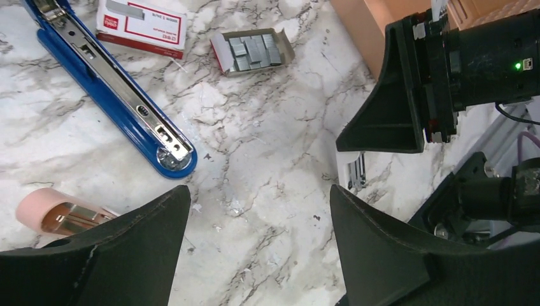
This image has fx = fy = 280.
**Tell me how much farther the gripper must advance to line up with the blue stapler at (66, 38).
1: 10.6 cm
2: 20.8 cm
3: 14.8 cm
4: 29.1 cm**
1

**Is the red-and-white box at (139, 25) located at the right of the gripper, in this picture?
1: No
2: Yes**
1

**How should I move, left or right, to get my gripper in line with the blue stapler?
1: right
2: left**
2

**How far must you still advance to be level with the red-and-white box?
1: 14.8 cm
2: 30.2 cm**
1

